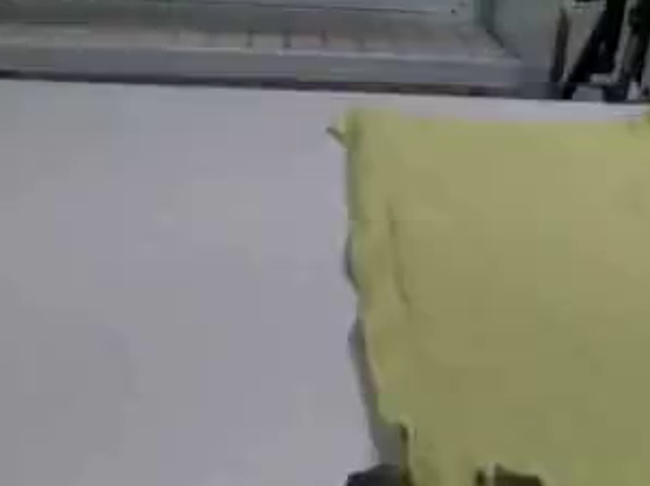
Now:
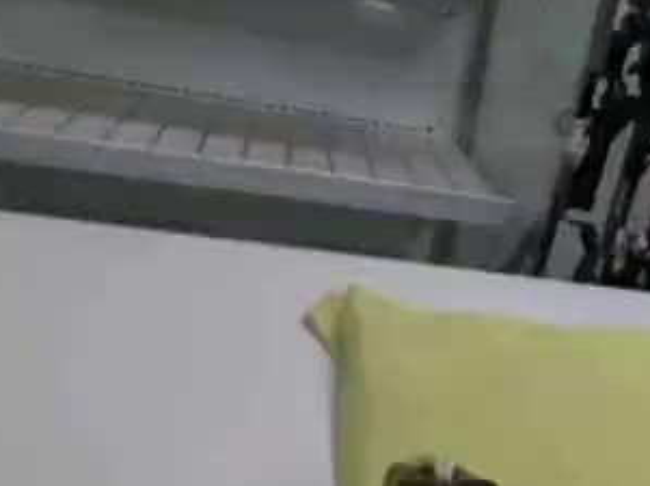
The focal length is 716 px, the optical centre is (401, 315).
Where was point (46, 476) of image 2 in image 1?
[174, 200]
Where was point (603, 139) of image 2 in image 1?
[618, 1]
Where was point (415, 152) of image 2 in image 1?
[439, 31]
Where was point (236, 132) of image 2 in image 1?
[280, 31]
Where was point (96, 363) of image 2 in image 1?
[192, 155]
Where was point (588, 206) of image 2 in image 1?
[609, 70]
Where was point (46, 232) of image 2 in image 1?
[143, 93]
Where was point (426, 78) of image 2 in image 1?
out of view
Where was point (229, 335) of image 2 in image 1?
[278, 138]
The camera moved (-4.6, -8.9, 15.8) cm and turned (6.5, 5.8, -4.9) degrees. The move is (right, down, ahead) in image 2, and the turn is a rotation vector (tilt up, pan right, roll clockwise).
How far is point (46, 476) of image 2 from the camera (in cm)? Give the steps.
In image 1: (174, 200)
Lens distortion: small
Without the rotation = (174, 200) rotated by (-6.5, -5.8, 4.9) degrees = (103, 257)
Shift in y = 257 - 476 = -219 px
Pixels from centre = 257 - 315 = -58 px
Depth = (focal length * move down - pixels from centre * move ahead) / shift = (716 * (-8.9) - (-58) * 15.8) / (-219) = (-6372.4 - (-916.4)) / (-219) = -5456 / (-219) = 24.9 cm
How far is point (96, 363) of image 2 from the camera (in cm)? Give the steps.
In image 1: (192, 155)
Lens distortion: small
Without the rotation = (192, 155) rotated by (-6.5, -5.8, 4.9) degrees = (127, 214)
Shift in y = 214 - 363 = -149 px
Pixels from centre = 214 - 315 = -101 px
Depth = (focal length * move down - pixels from centre * move ahead) / shift = (716 * (-8.9) - (-101) * 15.8) / (-149) = (-6372.4 - (-1595.8)) / (-149) = -4776.6 / (-149) = 32.1 cm
